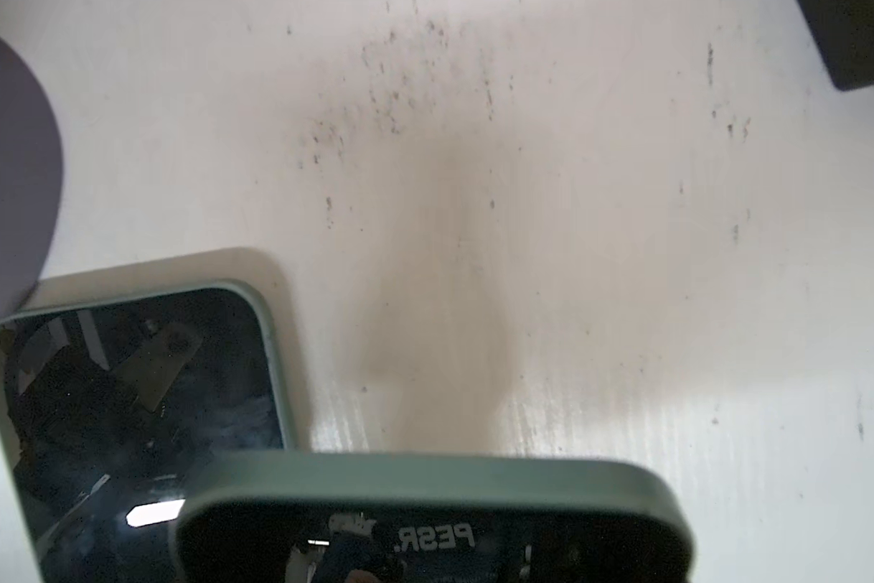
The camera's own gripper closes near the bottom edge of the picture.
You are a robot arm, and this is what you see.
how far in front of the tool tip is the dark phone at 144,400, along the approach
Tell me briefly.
About 4.1 cm.
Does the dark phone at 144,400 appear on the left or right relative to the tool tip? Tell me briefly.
Left.
